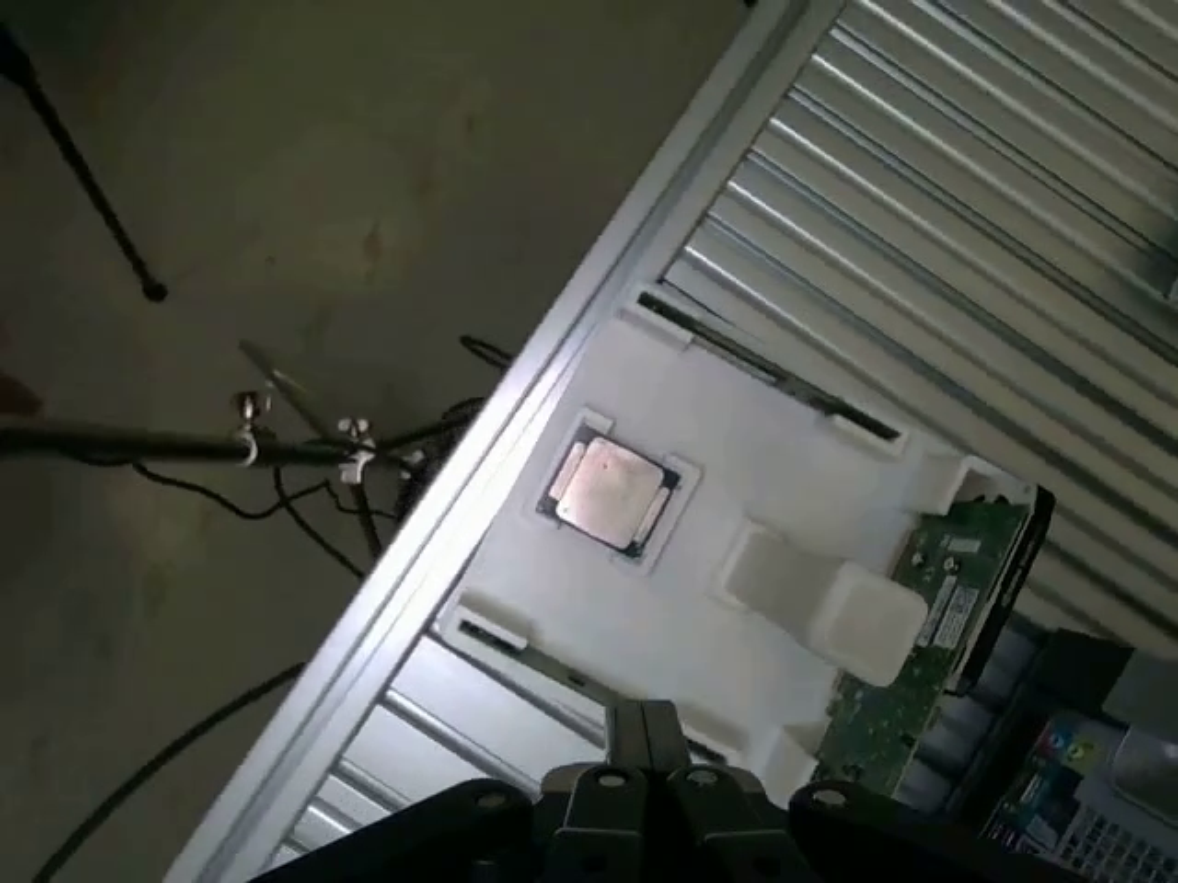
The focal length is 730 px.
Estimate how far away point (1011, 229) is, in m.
0.366
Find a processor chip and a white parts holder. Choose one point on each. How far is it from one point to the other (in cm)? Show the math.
Processor chip: pixel (608, 492), depth ~ 32.9 cm
White parts holder: pixel (843, 611), depth ~ 20.2 cm
Gap in the image plane ~ 6.8 cm
Depth gap = 32.9 - 20.2 = 12.7 cm
Straight-line distance = sqrt(gap in the image plane**2 + depth gap**2) = sqrt(6.8**2 + 12.7**2) = 14.4 cm
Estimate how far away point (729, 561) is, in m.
0.338
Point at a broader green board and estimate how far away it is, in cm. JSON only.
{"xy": [950, 561], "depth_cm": 29.9}
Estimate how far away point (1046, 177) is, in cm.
36.7
